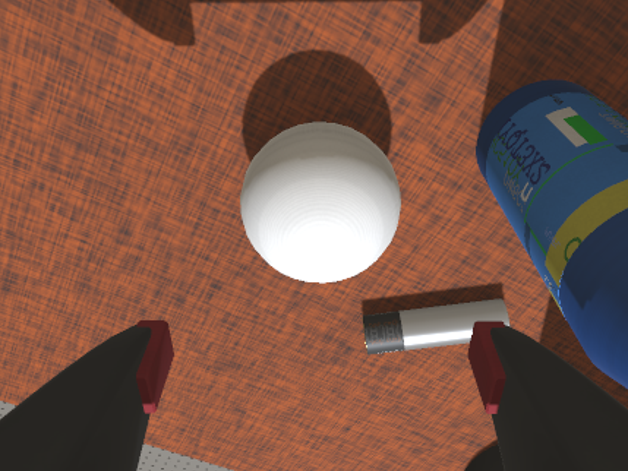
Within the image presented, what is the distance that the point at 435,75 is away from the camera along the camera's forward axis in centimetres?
19.4

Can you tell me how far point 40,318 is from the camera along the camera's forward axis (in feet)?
0.850

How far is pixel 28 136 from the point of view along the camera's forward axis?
0.682 feet

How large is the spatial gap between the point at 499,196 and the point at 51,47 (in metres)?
0.166

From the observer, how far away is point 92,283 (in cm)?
24.7

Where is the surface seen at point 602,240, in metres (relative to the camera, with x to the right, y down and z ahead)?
(0.068, 0.001, 0.125)

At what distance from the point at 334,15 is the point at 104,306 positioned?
16.9 cm

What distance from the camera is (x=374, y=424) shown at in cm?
30.3

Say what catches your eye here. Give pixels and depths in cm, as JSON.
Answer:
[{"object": "battery", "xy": [429, 325], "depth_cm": 24.1}, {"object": "ball", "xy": [319, 202], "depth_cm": 16.3}]

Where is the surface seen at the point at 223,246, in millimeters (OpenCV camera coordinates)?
(-40, 5, 236)

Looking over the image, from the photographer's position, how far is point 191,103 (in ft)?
0.658

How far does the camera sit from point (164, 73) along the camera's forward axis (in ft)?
0.638

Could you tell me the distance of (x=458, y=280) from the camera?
0.808 feet
